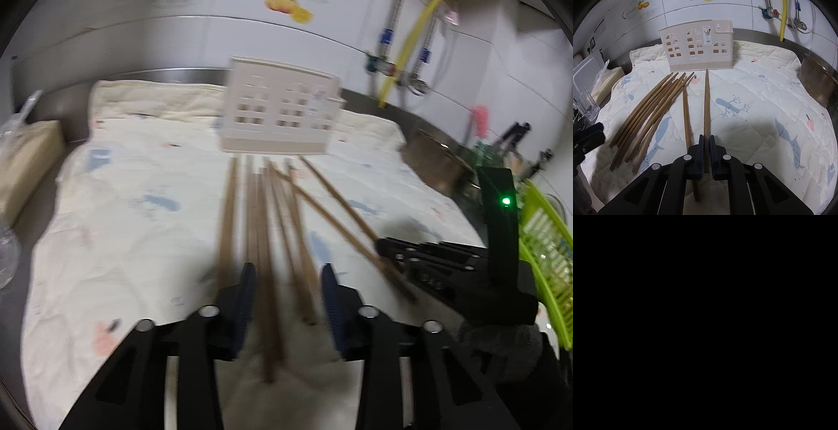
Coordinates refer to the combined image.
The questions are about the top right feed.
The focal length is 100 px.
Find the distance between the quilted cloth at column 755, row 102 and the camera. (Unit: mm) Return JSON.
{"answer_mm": 166}

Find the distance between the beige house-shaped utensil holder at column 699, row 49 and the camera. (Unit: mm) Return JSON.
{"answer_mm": 222}

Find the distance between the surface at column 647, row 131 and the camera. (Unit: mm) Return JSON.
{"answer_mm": 148}

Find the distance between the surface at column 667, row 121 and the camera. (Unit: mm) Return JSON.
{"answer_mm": 160}

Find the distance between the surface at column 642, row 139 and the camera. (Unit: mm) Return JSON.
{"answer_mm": 138}

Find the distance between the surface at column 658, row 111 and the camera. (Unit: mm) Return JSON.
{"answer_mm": 168}

